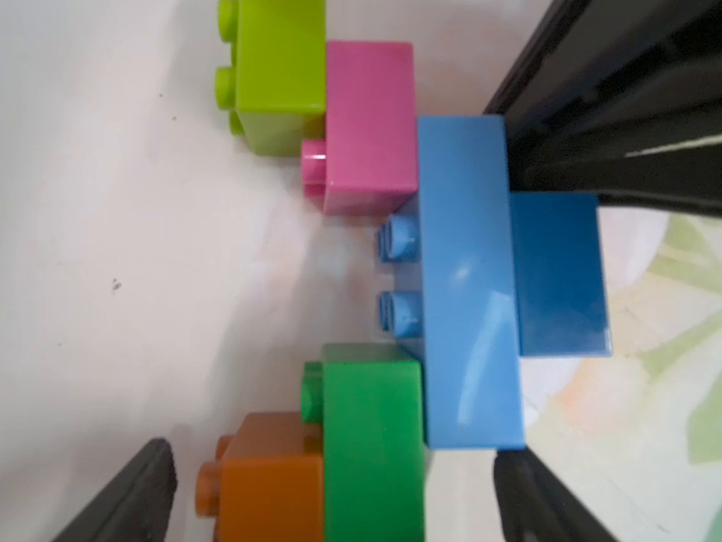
Image vertical correction to aim the jaws at the pink brick near (368,125) = up
Image vertical correction to aim the jaws at the dark-blue brick near (558,277) = up
Image vertical correction to aim the jaws at the lime brick near (280,52) = up
Image vertical correction to aim the jaws at the light-blue brick near (467,283) = up
Image vertical correction to aim the jaws at the green brick near (372,448) = up
the brown brick near (270,511) left-right relation to gripper = left
depth at the brown brick near (270,511) = 3 in
